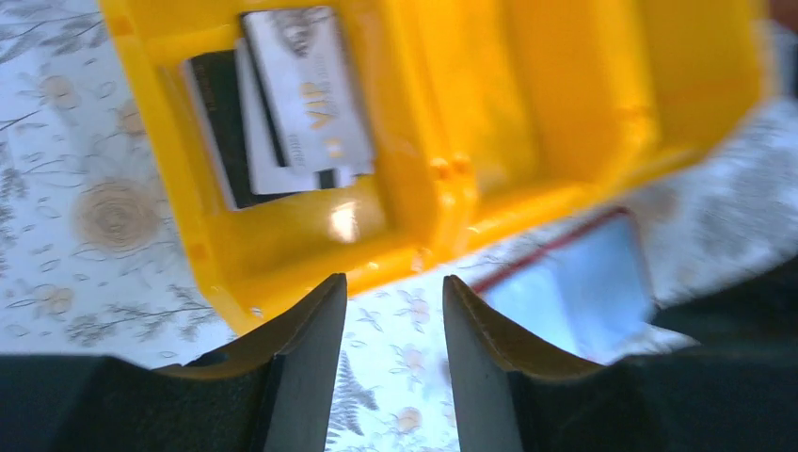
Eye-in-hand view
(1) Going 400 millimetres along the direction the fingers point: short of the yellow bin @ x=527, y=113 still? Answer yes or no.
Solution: No
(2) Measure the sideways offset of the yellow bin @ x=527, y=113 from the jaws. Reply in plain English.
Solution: Close to 91 millimetres to the right.
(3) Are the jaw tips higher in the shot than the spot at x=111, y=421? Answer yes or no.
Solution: Yes.
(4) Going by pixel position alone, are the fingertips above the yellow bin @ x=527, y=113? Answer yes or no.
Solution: No.
